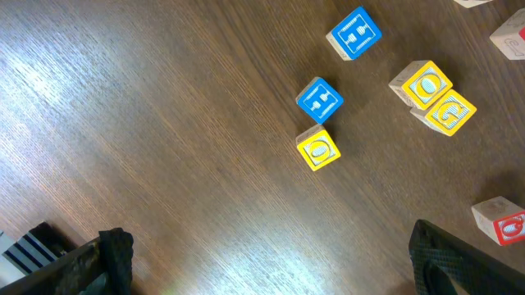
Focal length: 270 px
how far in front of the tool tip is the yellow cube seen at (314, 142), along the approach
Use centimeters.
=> Around 15.1 cm
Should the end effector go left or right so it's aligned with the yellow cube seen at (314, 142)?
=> Right
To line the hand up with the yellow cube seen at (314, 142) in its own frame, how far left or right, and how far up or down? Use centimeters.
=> 4.8 cm right / 3.1 cm down
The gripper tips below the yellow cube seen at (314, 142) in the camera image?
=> Yes
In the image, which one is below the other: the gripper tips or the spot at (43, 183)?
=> The gripper tips
